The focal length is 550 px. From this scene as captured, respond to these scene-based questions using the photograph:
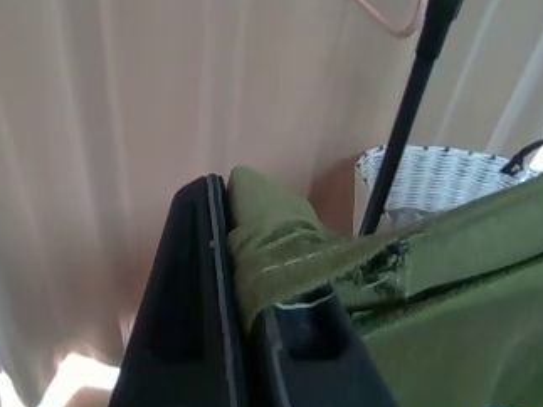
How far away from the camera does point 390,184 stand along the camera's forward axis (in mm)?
771

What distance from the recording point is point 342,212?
1.080 metres

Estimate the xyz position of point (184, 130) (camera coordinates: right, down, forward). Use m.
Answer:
(-0.122, -0.101, 0.736)

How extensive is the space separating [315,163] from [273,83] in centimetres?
21.5

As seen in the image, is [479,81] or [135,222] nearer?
[135,222]

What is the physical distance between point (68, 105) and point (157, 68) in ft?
0.384

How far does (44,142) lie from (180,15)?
0.218 m

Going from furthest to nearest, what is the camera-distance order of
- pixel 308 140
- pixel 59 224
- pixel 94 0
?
pixel 308 140
pixel 59 224
pixel 94 0

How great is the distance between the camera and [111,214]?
29.89 inches

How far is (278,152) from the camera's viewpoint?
0.875 m

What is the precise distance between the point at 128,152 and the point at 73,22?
0.683 feet

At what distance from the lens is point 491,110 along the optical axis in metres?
1.088

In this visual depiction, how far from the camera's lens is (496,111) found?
1.098 meters

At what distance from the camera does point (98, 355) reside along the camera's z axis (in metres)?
0.955

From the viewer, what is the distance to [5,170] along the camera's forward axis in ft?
2.057

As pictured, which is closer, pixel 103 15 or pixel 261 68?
pixel 103 15

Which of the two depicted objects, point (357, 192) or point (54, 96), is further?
point (357, 192)

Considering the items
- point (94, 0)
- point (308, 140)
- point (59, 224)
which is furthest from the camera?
point (308, 140)

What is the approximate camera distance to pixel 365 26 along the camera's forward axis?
0.790 meters

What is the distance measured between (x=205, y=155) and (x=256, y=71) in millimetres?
140

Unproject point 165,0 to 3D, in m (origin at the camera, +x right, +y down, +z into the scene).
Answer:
(-0.118, -0.224, 0.593)

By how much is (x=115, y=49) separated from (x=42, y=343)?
535 mm

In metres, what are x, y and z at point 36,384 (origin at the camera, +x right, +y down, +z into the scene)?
(-0.417, 0.320, 0.904)
